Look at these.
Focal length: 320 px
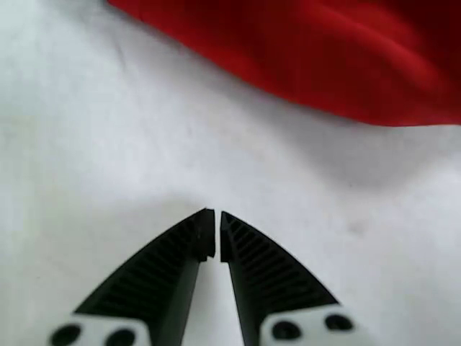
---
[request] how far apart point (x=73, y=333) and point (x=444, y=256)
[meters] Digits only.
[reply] 0.135
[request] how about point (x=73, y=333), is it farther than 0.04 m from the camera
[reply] Yes
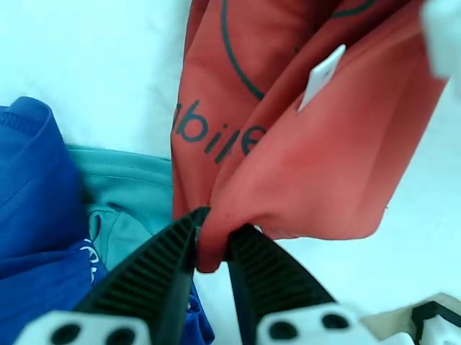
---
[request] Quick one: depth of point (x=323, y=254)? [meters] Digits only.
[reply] 0.195
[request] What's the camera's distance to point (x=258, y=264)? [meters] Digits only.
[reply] 0.101
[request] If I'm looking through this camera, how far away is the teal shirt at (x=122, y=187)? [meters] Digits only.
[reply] 0.198
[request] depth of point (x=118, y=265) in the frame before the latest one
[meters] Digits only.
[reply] 0.140
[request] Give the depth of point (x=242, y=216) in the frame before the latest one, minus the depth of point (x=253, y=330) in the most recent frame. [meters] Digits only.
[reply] 0.061
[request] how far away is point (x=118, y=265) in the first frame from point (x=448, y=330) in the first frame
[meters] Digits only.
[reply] 0.137
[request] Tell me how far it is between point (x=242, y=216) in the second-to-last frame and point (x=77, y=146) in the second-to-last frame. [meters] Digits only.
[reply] 0.082
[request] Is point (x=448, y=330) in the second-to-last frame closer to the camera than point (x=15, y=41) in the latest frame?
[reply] Yes
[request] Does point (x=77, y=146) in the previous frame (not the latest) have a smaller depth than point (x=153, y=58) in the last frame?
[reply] Yes
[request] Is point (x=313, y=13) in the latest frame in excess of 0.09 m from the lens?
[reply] Yes
